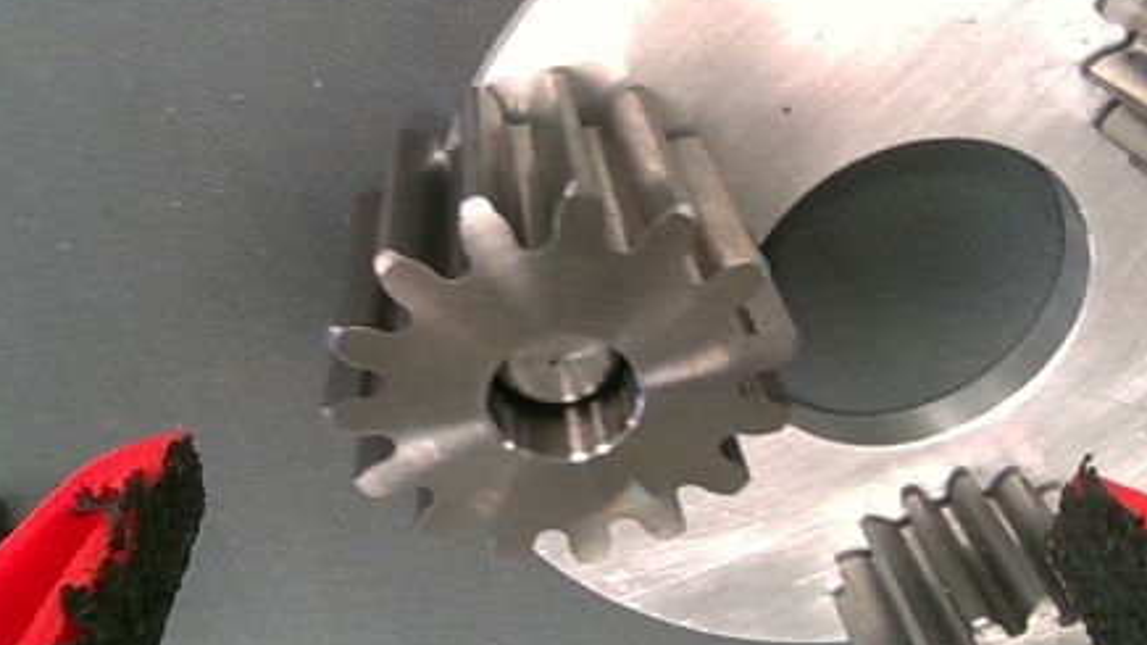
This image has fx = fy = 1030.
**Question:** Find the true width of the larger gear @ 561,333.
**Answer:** roughly 2 inches

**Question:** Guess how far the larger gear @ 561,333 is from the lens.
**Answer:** roughly 4 inches

